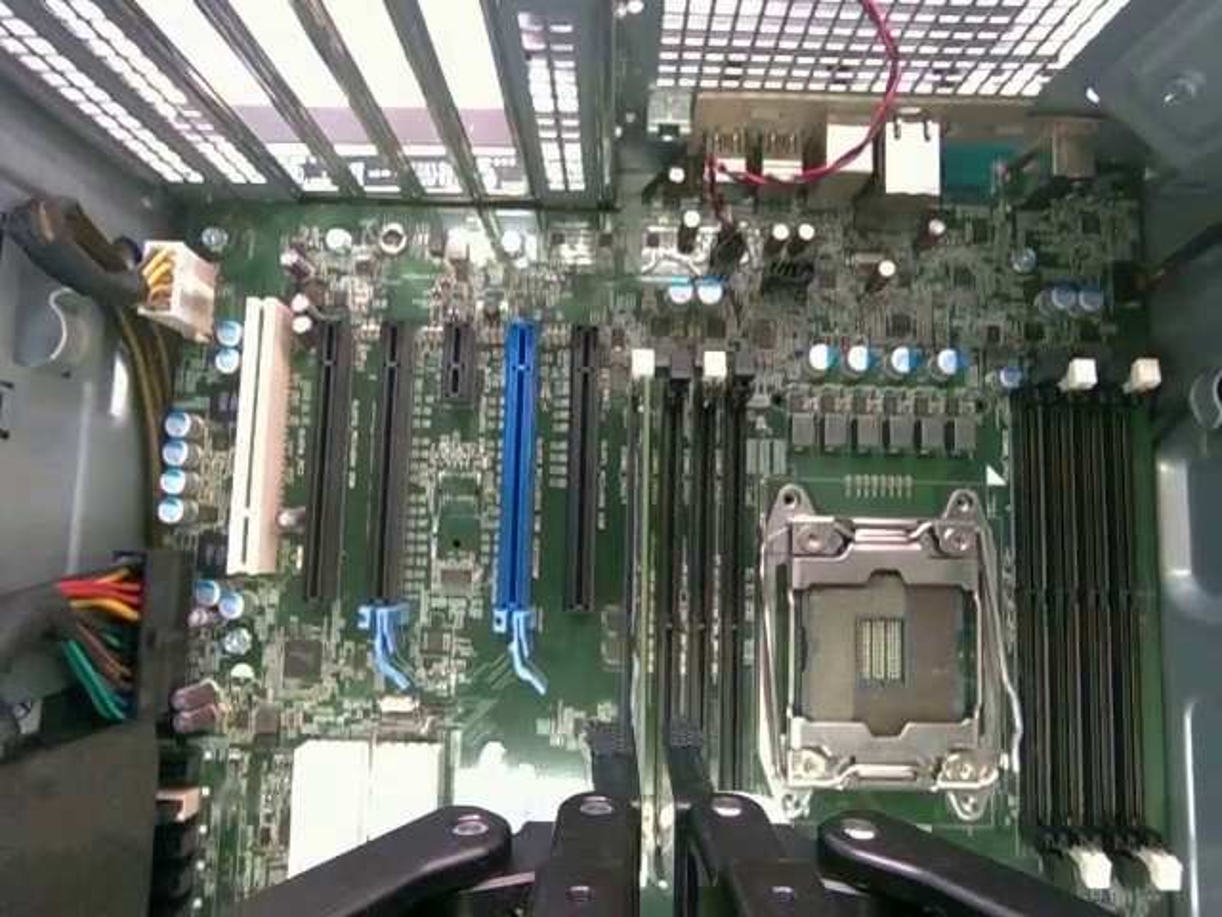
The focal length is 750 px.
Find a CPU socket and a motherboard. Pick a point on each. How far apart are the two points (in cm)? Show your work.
CPU socket: at (884, 692), depth ≈ 23.7 cm
Motherboard: at (749, 476), depth ≈ 24.6 cm
Offset across the image ≈ 8.0 cm
Depth offset = 24.6 - 23.7 = 0.9 cm
Distance = √(offset across the image² + depth offset²) = √(8.0² + 0.9²) = 8.1 cm
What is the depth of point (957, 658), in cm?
23.8
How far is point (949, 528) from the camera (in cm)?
24.1
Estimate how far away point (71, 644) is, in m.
0.198
